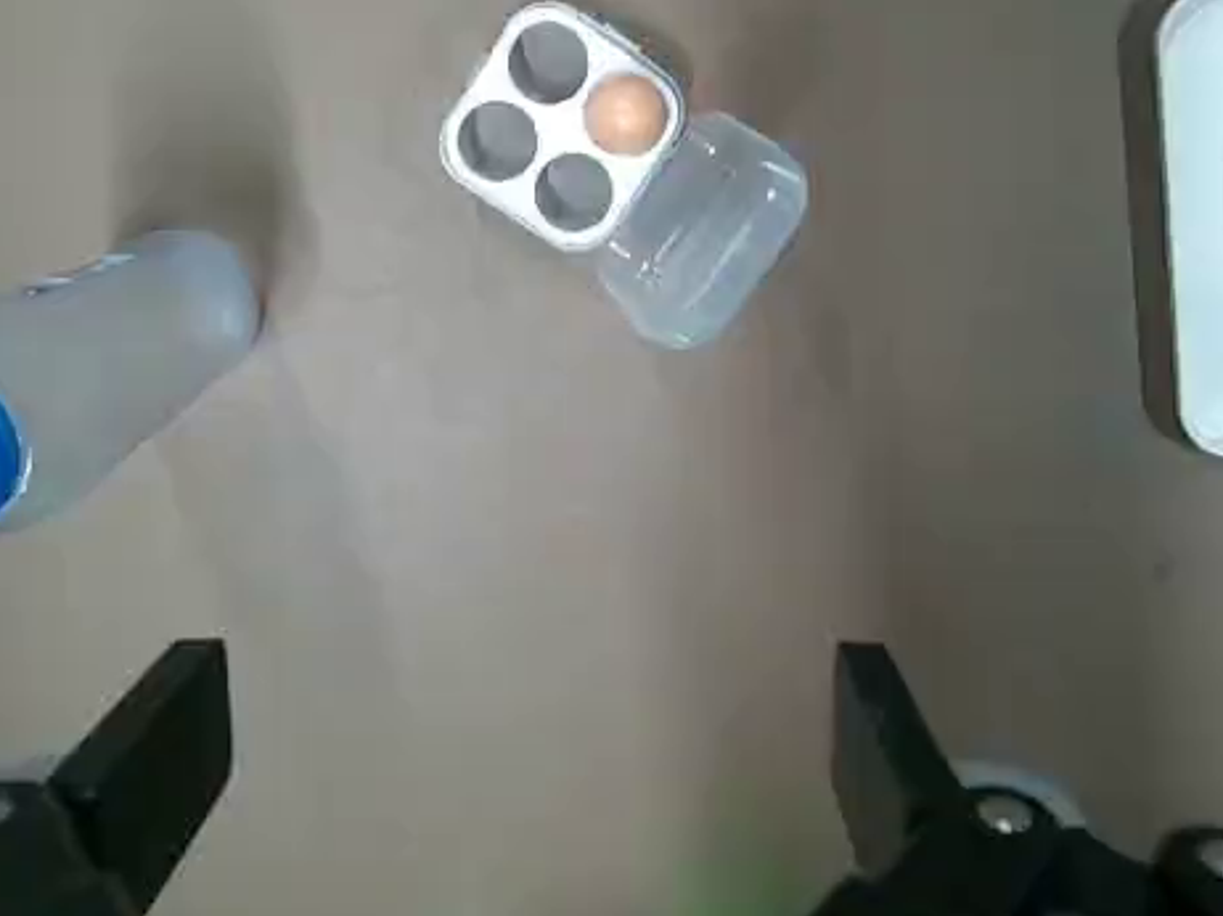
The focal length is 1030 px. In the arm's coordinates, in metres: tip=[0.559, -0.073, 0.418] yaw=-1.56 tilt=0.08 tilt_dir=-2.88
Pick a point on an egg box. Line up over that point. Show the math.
Egg box: at (559, 131)
Where the gripper would land: (575, 263)
Error right in the picture: about -0.006 m
Error up in the picture: about 0.073 m
Picture right, in the arm's axes = (cos(yaw), sin(yaw)) = (cos(-1.56), sin(-1.56)) = (0.011, -1.000)
Picture up, in the arm's axes = (-sin(yaw), cos(yaw)) = (1.000, 0.011)
Move = error right * picture right + error up * picture up = -0.006 * (0.011, -1.000) + 0.073 * (1.000, 0.011) = (0.073, 0.007) m
New position = tip + move = (0.559, -0.073) + (0.073, 0.007) = (0.632, -0.066) m
Distance to move = sqrt(0.073^2 + 0.007^2) = 0.073 m
Lined up before moving (within 0.02 m)? 0.073 >= 0.02, so no
